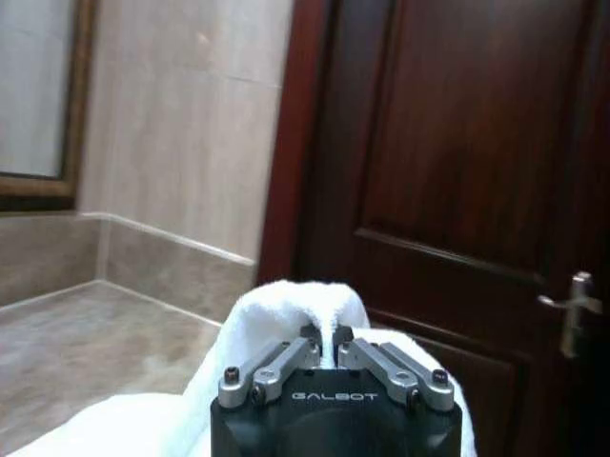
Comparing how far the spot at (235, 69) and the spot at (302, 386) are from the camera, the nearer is the spot at (302, 386).
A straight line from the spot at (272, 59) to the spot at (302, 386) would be 63.8 cm long.
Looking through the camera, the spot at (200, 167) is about 70.3 cm away.
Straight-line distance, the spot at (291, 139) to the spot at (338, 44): 24.1 cm.
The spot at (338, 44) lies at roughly 74.4 cm from the camera.
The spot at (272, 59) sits 67.8 cm from the camera.
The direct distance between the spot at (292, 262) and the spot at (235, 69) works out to 34.4 cm.
